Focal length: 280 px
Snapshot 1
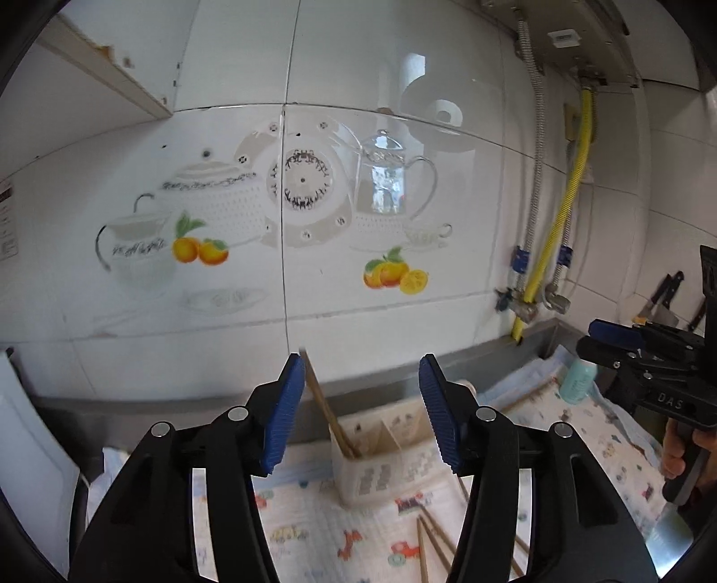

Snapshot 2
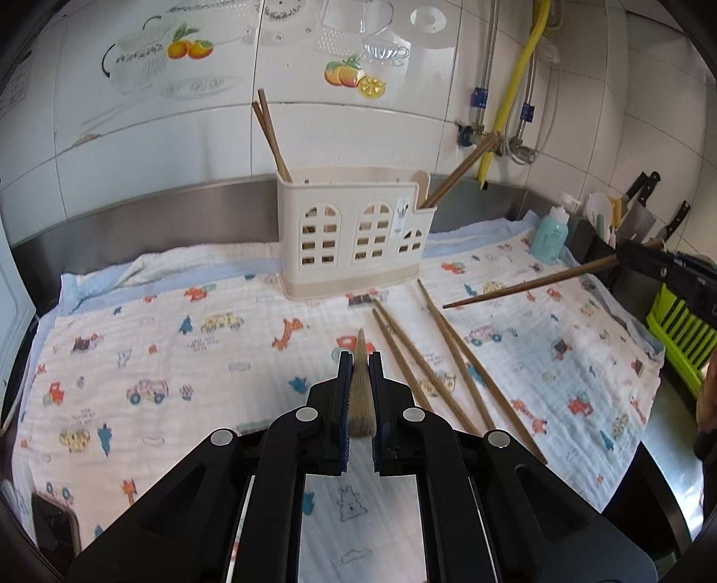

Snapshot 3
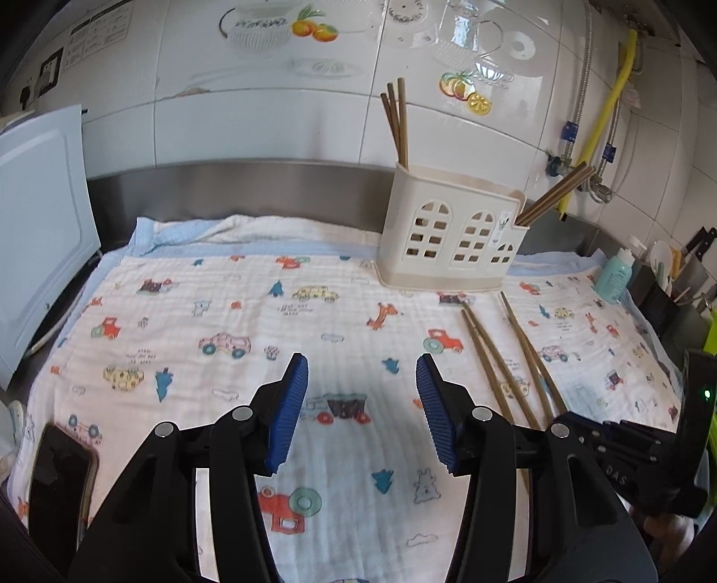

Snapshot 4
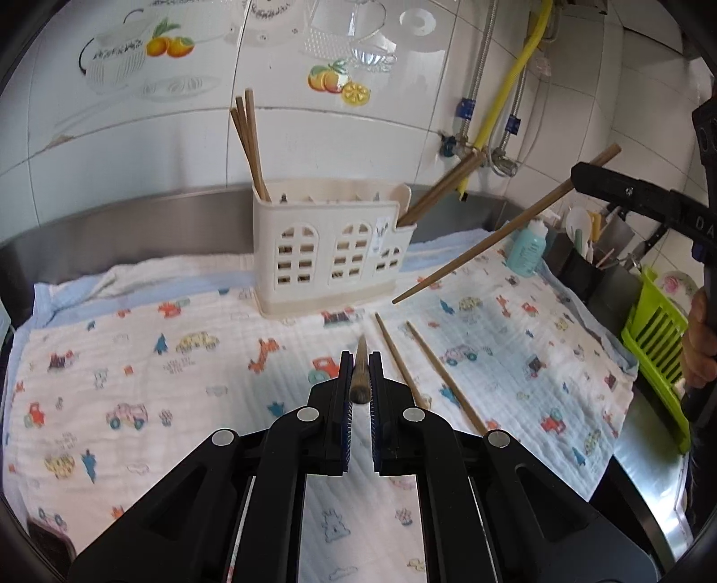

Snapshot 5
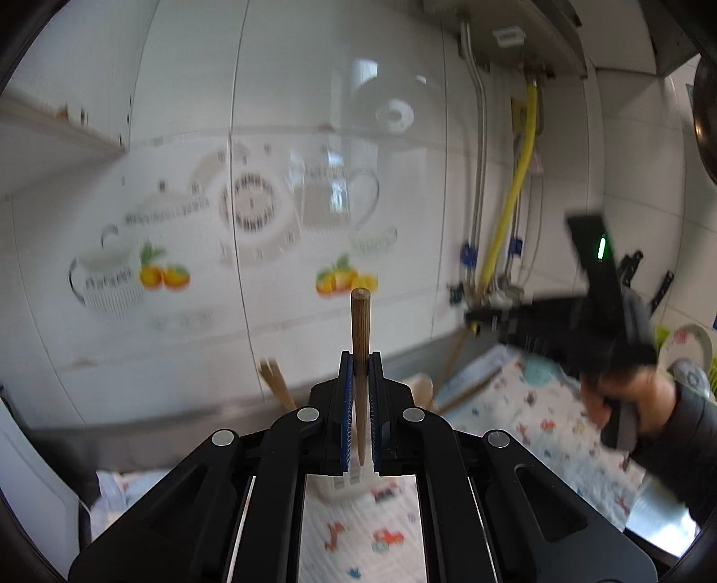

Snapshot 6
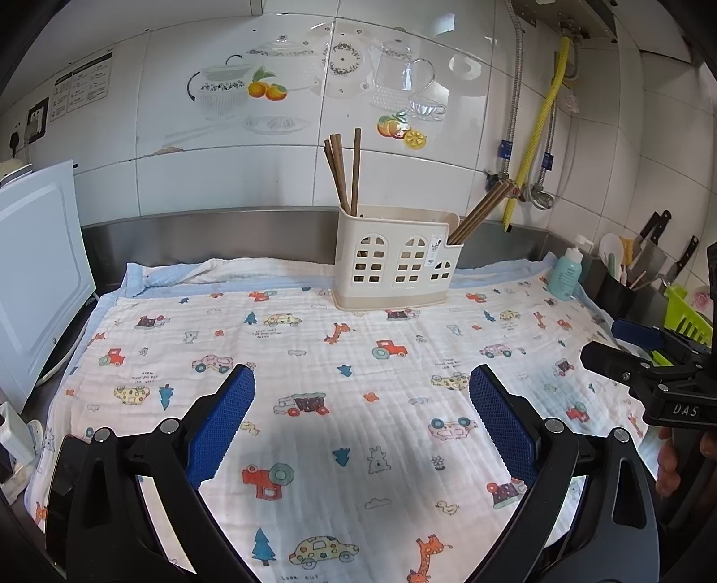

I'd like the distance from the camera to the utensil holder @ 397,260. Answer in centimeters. 38.2 cm
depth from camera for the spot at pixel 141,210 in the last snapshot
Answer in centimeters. 36.4 cm
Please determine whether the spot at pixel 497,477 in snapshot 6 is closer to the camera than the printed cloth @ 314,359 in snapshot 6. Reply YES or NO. YES
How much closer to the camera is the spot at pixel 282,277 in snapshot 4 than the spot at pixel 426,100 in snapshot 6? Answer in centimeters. 12.8 cm
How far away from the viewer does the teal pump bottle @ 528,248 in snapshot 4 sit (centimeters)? 51.0 cm
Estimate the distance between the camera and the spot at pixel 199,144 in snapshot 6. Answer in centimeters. 34.9 cm
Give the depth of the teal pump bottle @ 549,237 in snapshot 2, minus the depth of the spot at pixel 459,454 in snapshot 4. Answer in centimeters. 42.0 cm
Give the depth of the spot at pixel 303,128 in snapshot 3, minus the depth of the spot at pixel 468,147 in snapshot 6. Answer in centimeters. -14.5 cm
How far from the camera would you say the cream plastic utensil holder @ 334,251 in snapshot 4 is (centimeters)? 29.1 cm
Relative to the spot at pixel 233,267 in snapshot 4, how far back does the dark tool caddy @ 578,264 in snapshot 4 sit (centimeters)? 12.0 cm
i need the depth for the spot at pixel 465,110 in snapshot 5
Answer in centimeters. 39.8 cm
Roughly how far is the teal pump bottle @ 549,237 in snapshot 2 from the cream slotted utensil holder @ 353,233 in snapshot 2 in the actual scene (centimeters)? 44.8 cm
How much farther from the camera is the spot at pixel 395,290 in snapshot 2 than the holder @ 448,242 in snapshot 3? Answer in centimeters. 5.2 cm
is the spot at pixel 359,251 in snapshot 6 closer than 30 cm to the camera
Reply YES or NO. NO
